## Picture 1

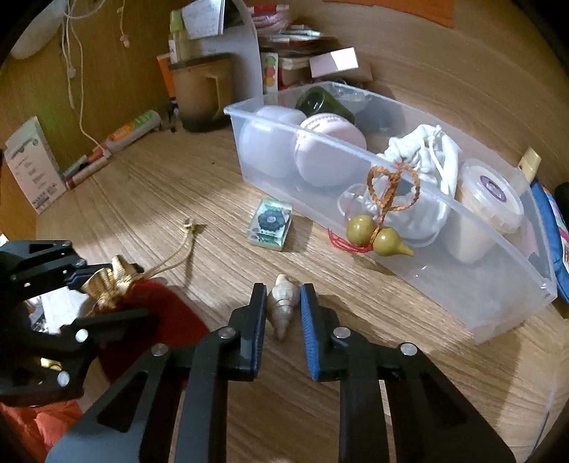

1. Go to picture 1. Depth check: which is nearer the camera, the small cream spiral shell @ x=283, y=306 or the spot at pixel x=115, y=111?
Looks like the small cream spiral shell @ x=283, y=306.
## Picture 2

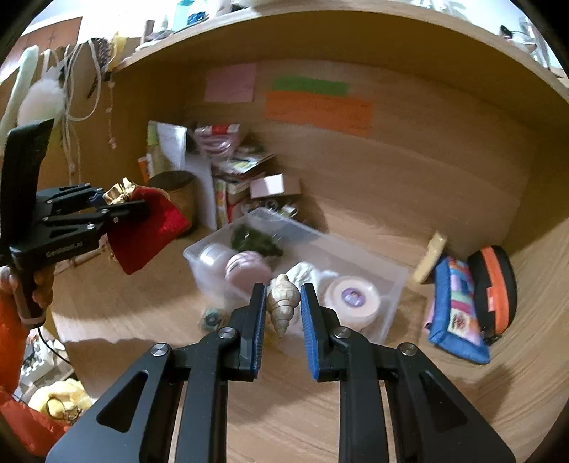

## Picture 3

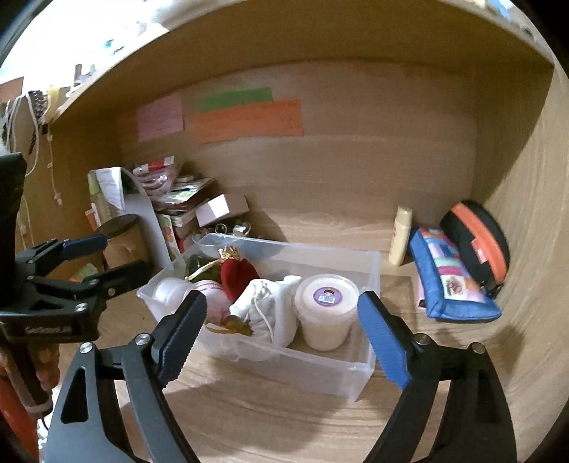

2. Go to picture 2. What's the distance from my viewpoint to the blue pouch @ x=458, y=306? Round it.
The depth is 22 centimetres.
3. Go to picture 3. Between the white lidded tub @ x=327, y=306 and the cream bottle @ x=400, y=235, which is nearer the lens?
The white lidded tub.
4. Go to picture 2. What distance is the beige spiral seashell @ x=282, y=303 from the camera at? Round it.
It's roughly 12 centimetres from the lens.
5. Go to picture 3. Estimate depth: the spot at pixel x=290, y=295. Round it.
It's 21 centimetres away.
